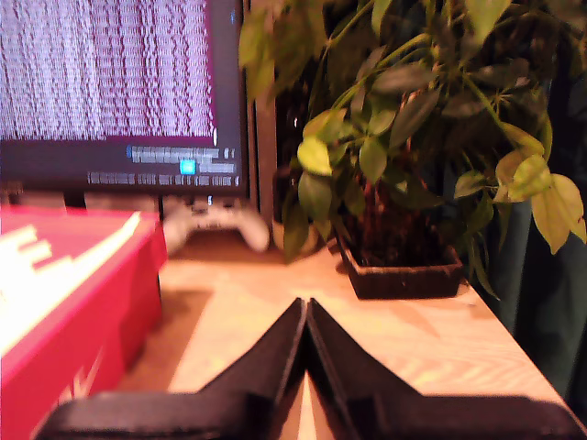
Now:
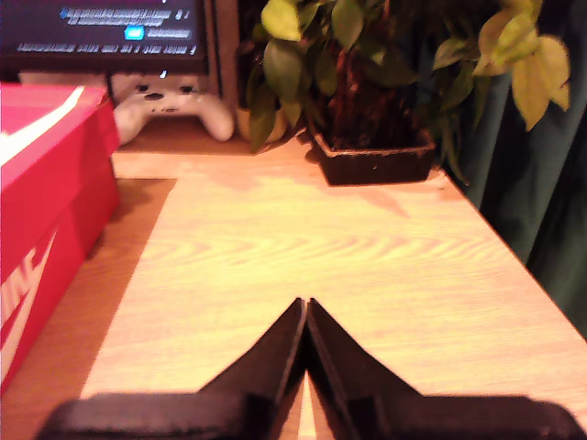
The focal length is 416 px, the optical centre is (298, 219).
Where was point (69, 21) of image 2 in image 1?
[133, 160]
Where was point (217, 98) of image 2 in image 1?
[255, 212]
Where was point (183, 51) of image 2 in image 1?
[229, 182]
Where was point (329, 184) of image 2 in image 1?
[358, 298]
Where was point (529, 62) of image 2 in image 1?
[546, 195]
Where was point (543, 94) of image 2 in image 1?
[563, 225]
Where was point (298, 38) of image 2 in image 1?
[329, 172]
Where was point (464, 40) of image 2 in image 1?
[482, 173]
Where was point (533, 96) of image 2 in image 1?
[553, 225]
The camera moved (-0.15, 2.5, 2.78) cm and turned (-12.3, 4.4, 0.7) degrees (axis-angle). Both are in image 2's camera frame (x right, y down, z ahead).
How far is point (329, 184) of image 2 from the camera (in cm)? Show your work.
In image 1: (358, 298)
Lens distortion: small
Corrected for the turn = (358, 298) rotated by (12.3, -4.4, -0.7) degrees = (325, 207)
Parallax in y = 207 - 184 = 23 px
Pixels from centre = 207 - 219 = -12 px
Depth = (focal length · move down - pixels from centre · move ahead) / parallax = (416 · 2.5 - (-12) · 2.78) / 23 = (1040 - (-33.36)) / 23 = 1073.36 / 23 = 46.7 cm
